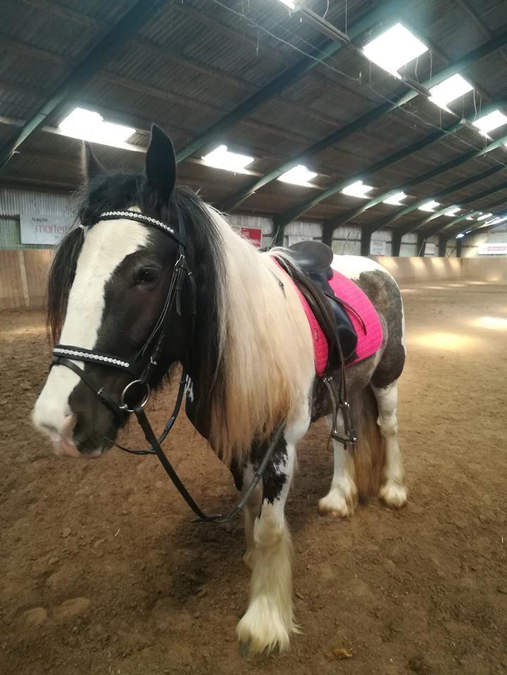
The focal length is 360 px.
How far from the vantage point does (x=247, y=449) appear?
4.67 feet

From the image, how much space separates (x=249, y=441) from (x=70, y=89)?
752cm

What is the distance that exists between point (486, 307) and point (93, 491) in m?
12.3

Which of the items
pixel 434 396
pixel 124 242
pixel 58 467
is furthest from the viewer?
pixel 434 396

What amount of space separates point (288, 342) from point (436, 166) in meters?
16.3

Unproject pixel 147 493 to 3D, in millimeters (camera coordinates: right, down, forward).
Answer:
(-719, 1058, 2471)

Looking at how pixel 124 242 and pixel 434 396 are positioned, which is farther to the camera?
pixel 434 396

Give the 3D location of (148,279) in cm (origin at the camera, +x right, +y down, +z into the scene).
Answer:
(-30, -17, 105)

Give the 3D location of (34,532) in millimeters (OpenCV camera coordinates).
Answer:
(-1263, 1128, 2104)

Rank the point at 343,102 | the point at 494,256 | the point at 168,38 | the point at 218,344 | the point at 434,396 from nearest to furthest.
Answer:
the point at 218,344 < the point at 434,396 < the point at 168,38 < the point at 343,102 < the point at 494,256

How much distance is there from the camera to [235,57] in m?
6.56

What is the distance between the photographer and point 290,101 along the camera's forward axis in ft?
27.1

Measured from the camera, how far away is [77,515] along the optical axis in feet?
7.39

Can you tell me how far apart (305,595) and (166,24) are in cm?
719

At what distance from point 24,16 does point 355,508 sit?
713cm

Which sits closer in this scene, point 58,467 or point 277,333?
point 277,333

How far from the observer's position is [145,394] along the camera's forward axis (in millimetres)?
1121

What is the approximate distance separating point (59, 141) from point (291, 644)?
1006cm

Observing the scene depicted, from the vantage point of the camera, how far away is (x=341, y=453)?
2.41 meters

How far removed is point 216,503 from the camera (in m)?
2.40

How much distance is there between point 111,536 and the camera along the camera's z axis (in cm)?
208

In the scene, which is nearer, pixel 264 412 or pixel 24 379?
pixel 264 412

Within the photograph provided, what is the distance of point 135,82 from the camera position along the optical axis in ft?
21.7
